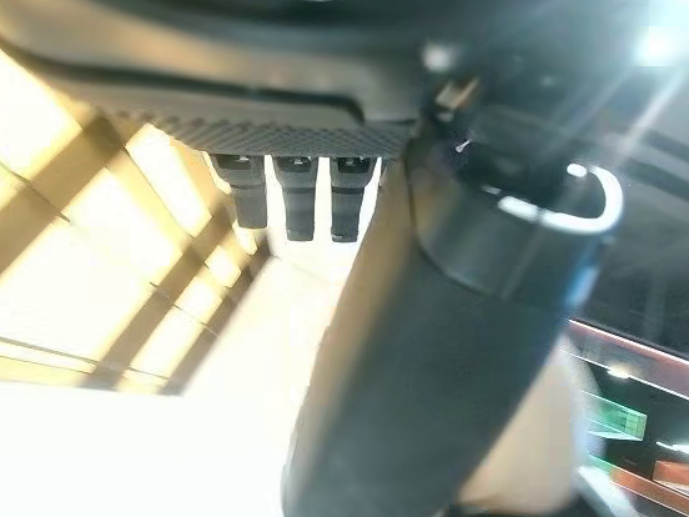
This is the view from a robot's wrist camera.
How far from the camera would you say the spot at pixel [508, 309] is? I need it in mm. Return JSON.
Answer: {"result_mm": 61}
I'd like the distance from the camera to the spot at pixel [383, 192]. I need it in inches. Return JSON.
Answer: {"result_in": 3}
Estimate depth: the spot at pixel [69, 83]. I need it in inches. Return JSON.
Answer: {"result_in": 2}
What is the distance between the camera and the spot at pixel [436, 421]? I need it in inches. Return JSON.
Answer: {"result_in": 3}
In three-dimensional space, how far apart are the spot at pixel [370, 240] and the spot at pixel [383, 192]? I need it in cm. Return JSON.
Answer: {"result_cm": 1}
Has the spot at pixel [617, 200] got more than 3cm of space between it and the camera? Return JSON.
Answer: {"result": true}
